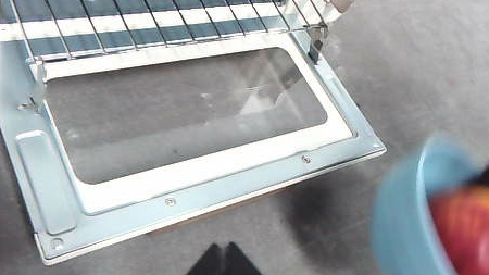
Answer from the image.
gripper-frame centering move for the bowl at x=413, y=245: Right by 11.4 centimeters, then down by 9.6 centimeters.
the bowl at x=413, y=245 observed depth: 30.1 centimeters.
